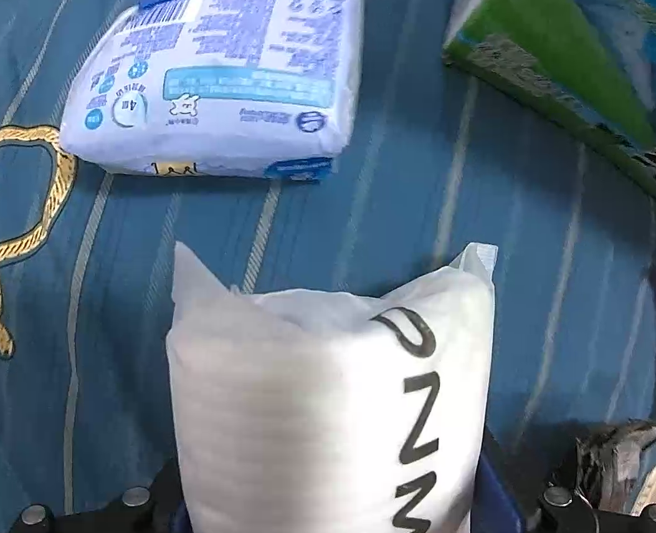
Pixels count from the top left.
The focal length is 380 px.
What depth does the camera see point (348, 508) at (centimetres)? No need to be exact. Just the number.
6
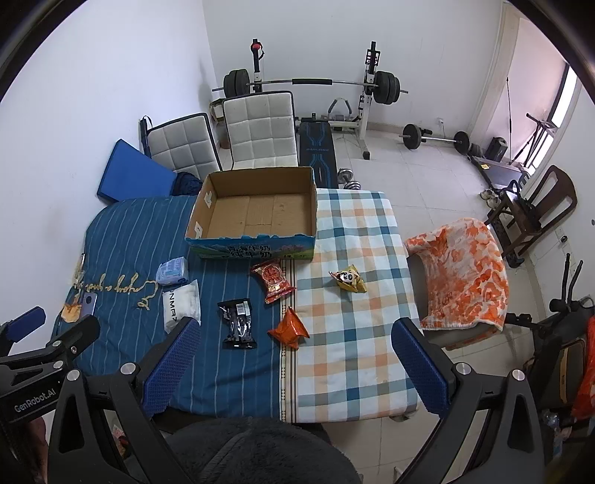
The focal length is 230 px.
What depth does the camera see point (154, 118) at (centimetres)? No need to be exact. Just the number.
99
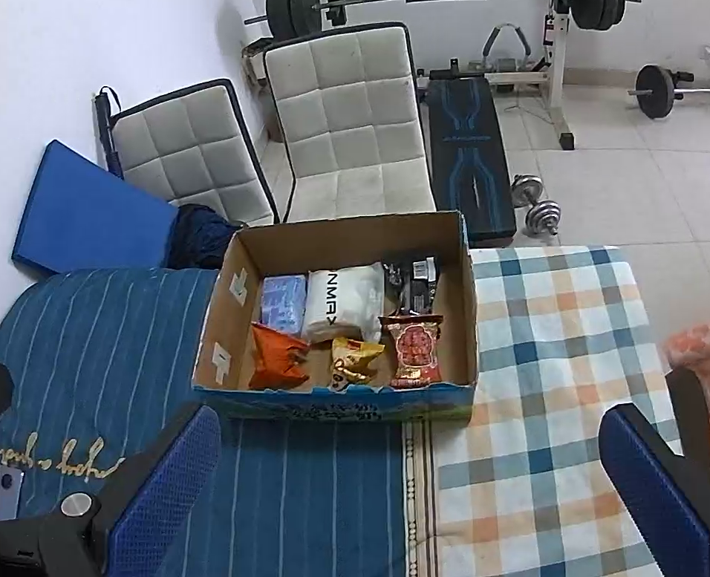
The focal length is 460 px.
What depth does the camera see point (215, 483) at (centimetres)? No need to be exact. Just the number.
55
